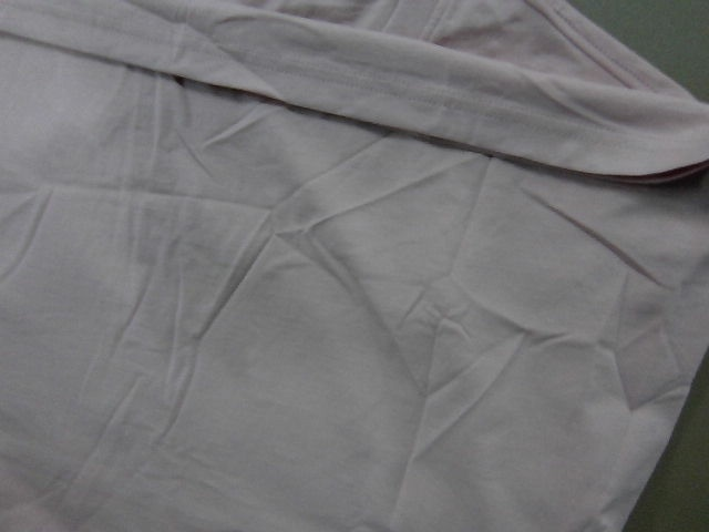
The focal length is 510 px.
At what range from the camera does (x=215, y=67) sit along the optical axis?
240mm

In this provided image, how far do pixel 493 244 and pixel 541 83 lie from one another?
71 mm

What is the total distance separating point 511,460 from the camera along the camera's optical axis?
23.0cm

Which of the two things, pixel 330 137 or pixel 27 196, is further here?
pixel 27 196

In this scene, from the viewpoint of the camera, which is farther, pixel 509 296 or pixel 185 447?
pixel 185 447

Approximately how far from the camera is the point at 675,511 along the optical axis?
0.723 feet

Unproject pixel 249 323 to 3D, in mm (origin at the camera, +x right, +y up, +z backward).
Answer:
(-51, -28, -246)

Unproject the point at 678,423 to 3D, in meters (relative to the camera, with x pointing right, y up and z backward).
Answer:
(0.138, -0.068, -0.218)

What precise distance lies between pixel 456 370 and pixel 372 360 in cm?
3.9

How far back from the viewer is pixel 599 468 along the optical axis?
22.4 centimetres

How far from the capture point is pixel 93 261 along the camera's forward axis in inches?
10.20

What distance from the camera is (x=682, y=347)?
0.707 ft

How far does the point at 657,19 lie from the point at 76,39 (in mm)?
264

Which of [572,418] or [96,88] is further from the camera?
[96,88]

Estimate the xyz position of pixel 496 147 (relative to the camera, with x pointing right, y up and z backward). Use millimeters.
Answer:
(61, 51, -223)

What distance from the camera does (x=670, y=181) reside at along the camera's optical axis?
0.692ft

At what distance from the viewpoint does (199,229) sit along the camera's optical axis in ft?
0.80

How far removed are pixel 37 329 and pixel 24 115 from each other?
11.0 centimetres

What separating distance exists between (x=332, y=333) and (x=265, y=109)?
0.11m

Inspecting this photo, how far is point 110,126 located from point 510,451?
24.3 centimetres

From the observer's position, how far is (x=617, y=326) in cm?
21.9
